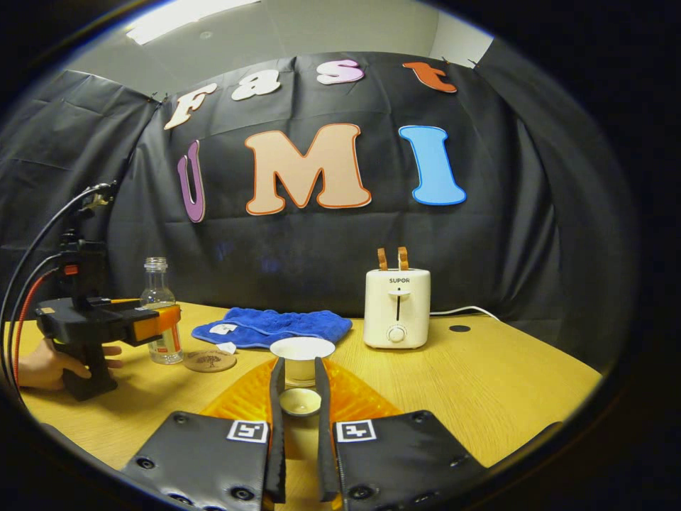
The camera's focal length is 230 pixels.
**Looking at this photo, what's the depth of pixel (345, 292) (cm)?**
66.3

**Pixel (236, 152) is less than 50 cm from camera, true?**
no

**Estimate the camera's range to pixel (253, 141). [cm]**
65.6

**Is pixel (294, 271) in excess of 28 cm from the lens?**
yes

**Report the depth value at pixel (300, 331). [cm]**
43.7

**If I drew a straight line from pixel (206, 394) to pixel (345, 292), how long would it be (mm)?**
500

